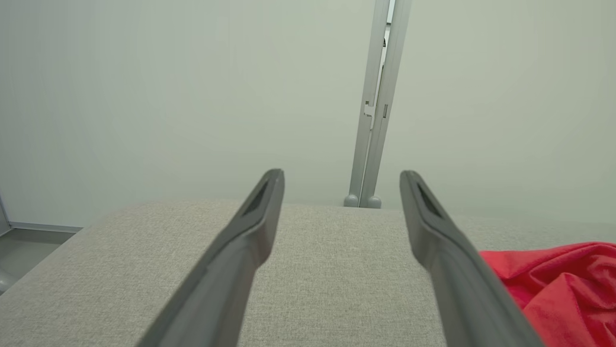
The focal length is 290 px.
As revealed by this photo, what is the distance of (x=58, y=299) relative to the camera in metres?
0.30

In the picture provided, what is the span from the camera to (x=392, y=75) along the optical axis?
68.0 cm

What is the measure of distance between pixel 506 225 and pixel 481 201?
1.199ft

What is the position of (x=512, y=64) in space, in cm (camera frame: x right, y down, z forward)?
(50.4, -26.9, 65.5)

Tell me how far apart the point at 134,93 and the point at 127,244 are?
1.573 feet

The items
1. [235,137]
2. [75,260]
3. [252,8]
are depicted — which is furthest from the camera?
[235,137]

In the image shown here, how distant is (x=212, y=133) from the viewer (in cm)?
75.4

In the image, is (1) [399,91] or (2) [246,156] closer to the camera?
(1) [399,91]

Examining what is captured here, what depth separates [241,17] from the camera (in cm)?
64.4

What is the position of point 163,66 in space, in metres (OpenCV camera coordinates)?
(-0.338, -0.252, 0.693)

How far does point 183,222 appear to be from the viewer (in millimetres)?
431

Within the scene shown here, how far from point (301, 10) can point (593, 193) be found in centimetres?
98.4

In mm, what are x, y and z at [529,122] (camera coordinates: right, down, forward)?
(589, -135, 708)

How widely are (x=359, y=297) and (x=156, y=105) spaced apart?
0.67 m

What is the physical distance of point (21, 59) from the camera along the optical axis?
694 millimetres

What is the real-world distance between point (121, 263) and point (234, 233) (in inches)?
13.57

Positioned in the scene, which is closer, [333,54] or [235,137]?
[333,54]

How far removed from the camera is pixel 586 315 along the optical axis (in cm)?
23.4

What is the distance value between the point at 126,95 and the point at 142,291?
584 millimetres

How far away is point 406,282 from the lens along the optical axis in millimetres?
329

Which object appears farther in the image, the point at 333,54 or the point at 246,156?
the point at 246,156

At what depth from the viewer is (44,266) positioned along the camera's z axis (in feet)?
1.16

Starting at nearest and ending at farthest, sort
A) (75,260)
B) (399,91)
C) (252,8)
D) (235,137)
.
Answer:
1. (75,260)
2. (252,8)
3. (399,91)
4. (235,137)
